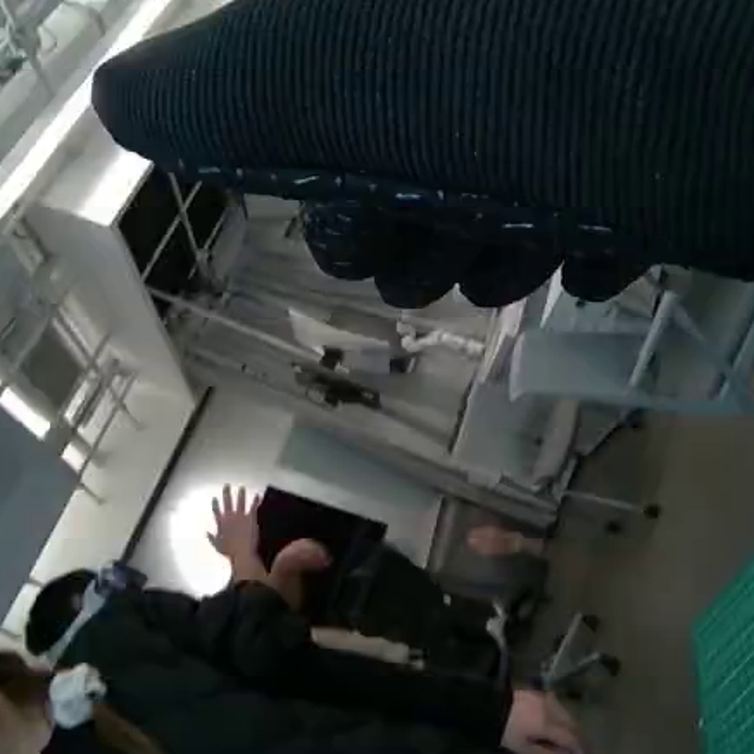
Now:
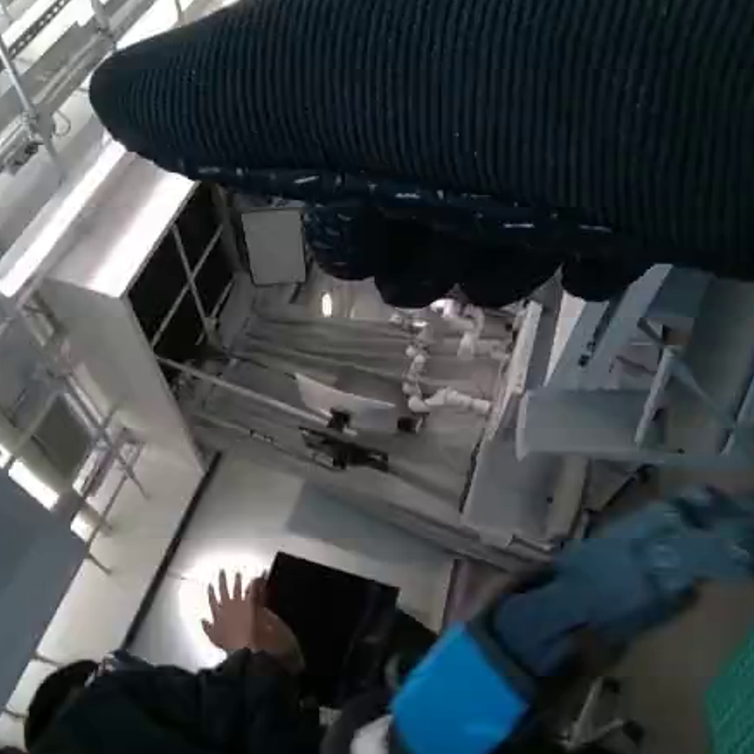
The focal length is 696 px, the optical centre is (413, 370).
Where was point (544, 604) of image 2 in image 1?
moved
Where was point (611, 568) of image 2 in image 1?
moved
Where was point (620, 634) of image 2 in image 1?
moved
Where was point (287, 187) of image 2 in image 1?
on the gripper
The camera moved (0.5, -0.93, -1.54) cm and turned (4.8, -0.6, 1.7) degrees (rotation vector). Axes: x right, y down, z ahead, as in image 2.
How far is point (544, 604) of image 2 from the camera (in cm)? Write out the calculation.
Same point in image 1: it moved, so can't triangulate
Depth ≈ 19.0 cm
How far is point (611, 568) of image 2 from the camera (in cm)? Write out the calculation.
Same point in image 1: it moved, so can't triangulate
Depth ≈ 18.3 cm
